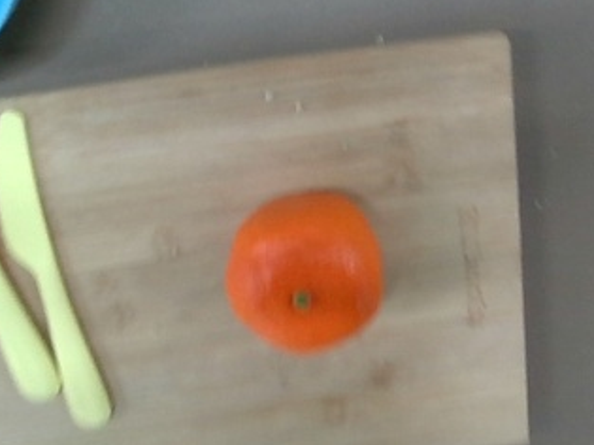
Q1. distance from camera to point x=555, y=176? Roughly is fine. Tell me briefly.
A1. Roughly 37 cm from the viewpoint.

Q2. Can you tell me whether point x=149, y=387 or point x=236, y=291 is closer to the camera? Tell me briefly.
A2. Should be point x=236, y=291.

Q3. Tell me how far into the scene point x=214, y=376 sits, measured from the camera. Roughly is fine. Tell me briefly.
A3. 40 cm, roughly.

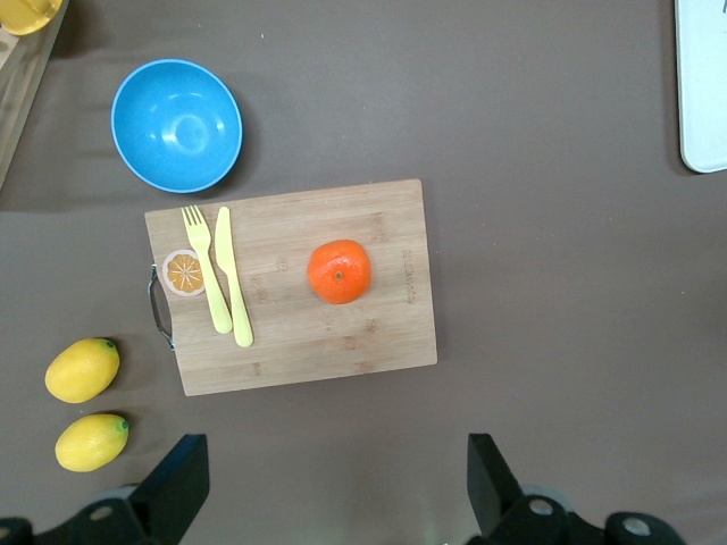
Q4. distance from camera to point x=487, y=285? Roughly is fine. Tell me briefly.
A4. Roughly 57 cm from the viewpoint.

Q5. Tell me how far into the scene point x=385, y=403 sits, measured from the camera. Roughly is fine. Tell me briefly.
A5. 59 cm, roughly.

